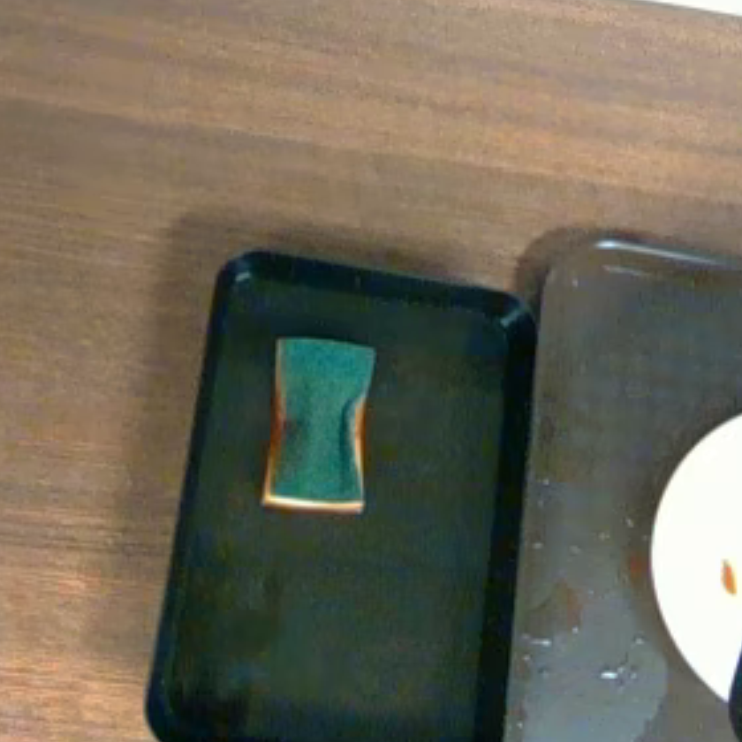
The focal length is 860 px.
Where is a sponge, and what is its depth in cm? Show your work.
Pixel: (316, 454)
Endpoints: (312, 511), (328, 339)
Size in pixels = √((328 − 312)² + (511 − 339)²) = 173 px
Actual size ≈ 9.8 cm
Distance = focal length × actual size ÷ size in pixels = 860 × 9.8 ÷ 173 = 48.7 cm
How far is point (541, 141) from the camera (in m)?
0.569
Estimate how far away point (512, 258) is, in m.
0.548
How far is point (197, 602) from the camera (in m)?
0.480
